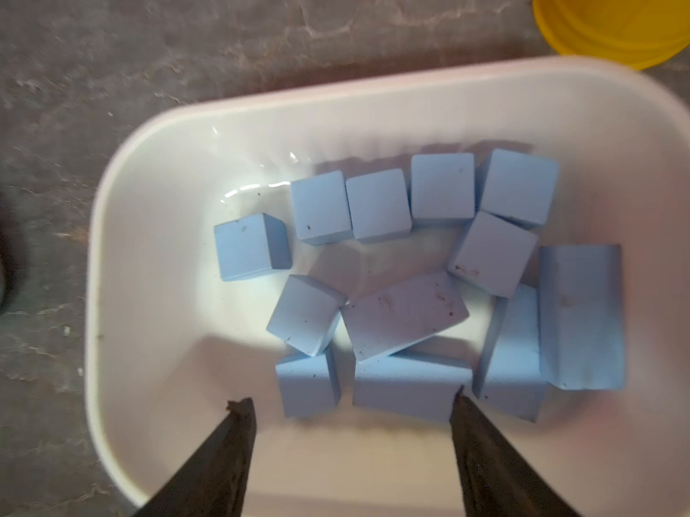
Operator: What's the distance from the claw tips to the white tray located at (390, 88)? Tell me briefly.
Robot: 11.4 centimeters.
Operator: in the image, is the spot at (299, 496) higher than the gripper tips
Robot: No.
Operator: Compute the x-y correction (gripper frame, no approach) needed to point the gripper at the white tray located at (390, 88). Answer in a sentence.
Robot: It's 1.5 centimeters to the right and 9.1 centimeters up in the gripper's frame.
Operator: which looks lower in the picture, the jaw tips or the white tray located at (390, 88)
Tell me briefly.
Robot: The jaw tips are lower in the picture.
